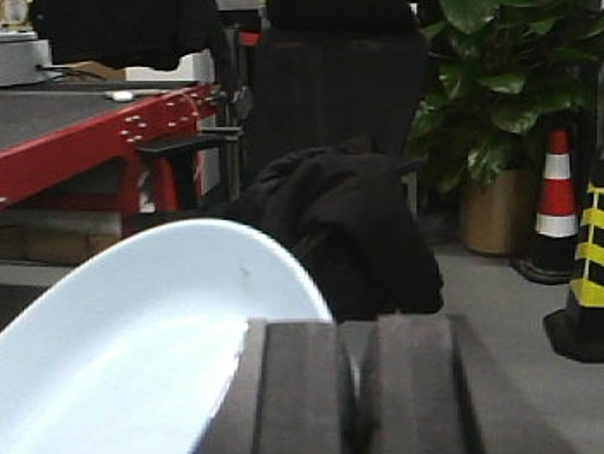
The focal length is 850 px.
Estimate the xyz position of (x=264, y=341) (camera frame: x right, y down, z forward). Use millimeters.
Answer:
(-4, 13, 101)

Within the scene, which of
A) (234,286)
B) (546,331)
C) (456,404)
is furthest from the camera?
(546,331)

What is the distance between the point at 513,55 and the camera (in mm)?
2877

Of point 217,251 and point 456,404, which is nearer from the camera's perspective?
point 456,404

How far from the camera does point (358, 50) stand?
2.087m

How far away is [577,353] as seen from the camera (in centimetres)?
235.6

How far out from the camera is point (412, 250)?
1.466 meters

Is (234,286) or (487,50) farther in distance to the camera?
(487,50)

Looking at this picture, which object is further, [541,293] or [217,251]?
[541,293]

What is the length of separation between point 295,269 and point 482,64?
9.234ft

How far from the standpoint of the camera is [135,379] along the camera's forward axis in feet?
0.883

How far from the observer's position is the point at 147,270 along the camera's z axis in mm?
279

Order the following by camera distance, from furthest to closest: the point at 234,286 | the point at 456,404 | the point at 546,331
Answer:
the point at 546,331 → the point at 234,286 → the point at 456,404

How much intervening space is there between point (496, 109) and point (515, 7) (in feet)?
1.160

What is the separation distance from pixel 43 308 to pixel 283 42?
6.368 feet

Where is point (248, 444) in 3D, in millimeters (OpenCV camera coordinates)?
(-5, 21, 86)

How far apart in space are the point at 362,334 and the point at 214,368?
15.0 cm

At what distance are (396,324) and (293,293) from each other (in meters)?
0.122

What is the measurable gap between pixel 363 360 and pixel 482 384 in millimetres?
13

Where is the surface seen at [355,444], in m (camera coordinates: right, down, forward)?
(0.005, 0.022, 0.089)

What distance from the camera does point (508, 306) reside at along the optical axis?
2.705m

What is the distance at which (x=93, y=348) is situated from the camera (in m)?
0.284

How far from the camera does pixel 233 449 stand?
8.6 cm
